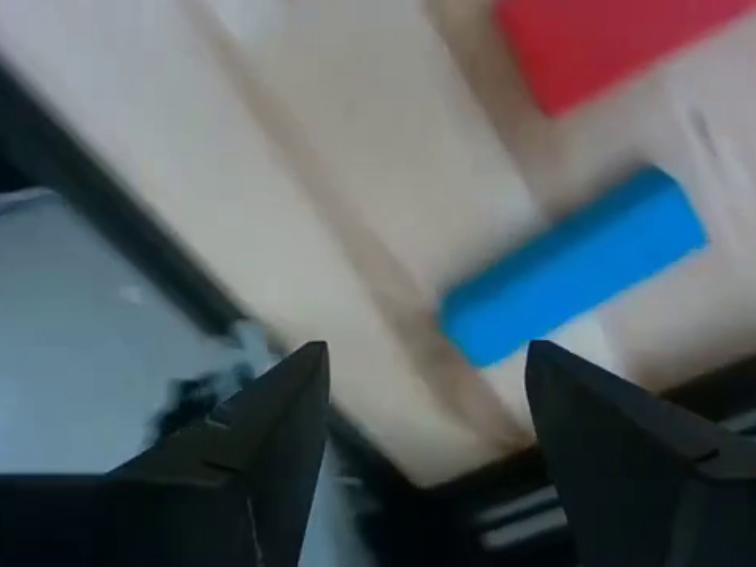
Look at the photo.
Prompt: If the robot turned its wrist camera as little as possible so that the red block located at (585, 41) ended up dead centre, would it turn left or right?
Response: Right

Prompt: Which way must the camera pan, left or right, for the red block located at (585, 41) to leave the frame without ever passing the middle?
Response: Left

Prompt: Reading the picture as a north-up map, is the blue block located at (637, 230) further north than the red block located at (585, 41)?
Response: No

